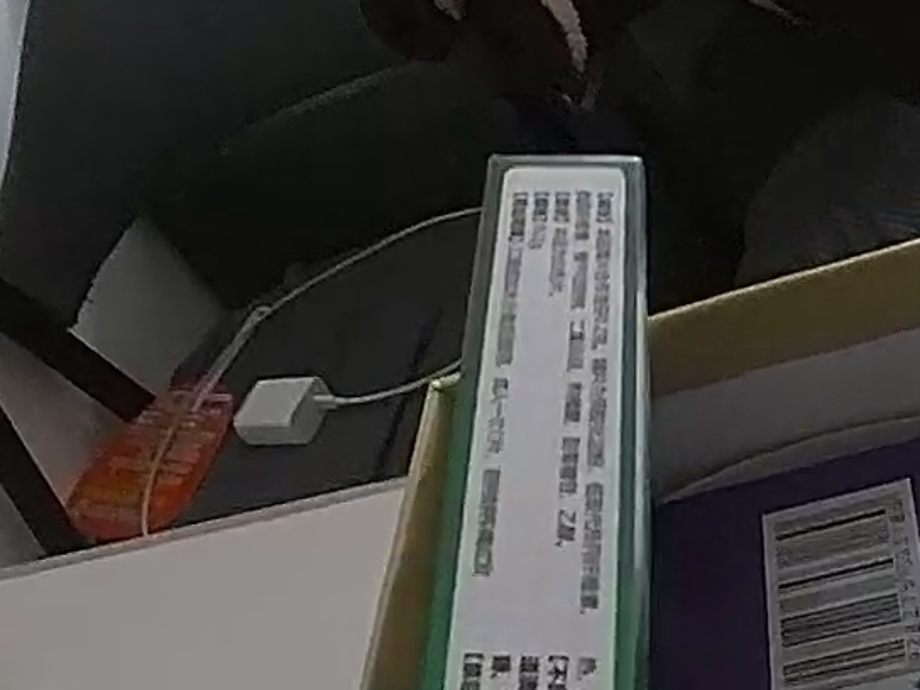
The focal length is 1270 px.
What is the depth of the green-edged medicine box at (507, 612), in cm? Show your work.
Actual size ≈ 1.9 cm
Edges: (433, 609), (646, 618)
Size in pixels = √((646 - 433)² + (618 - 609)²) = 213 px
Distance from the camera = focal length · actual size / size in pixels = 1270 · 1.9 / 213 = 11.3 cm
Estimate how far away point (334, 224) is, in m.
1.12
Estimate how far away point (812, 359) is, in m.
0.19
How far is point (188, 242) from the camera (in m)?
1.18
